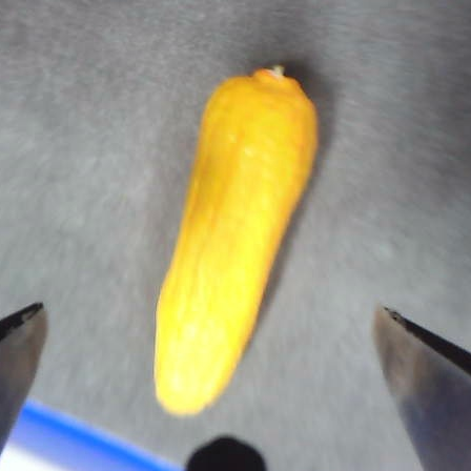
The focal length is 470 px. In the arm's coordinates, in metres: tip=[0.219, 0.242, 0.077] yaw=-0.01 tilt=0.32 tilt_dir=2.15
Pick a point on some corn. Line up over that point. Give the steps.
Corn: at (232, 239)
Where the gripper would land: (236, 287)
Error right in the image ≈ -0.002 m
Error up in the image ≈ 0.017 m
Image right, in the arm's axes = (cos(yaw), sin(yaw)) = (cos(-0.01), sin(-0.01)) = (1.000, -0.010)
Image up, in the arm's axes = (-sin(yaw), cos(yaw)) = (0.010, 1.000)
Move = error right × image right + error up × image up = -0.002 × (1.000, -0.010) + 0.017 × (0.010, 1.000) = (-0.002, 0.017) m
Target = tip + move = (0.219, 0.242) + (-0.002, 0.017) = (0.217, 0.259) m
Distance to move = √((-0.002)² + 0.017²) = 0.017 m
Already lined up (within 0.02 m)? 0.017 < 0.02, so yes
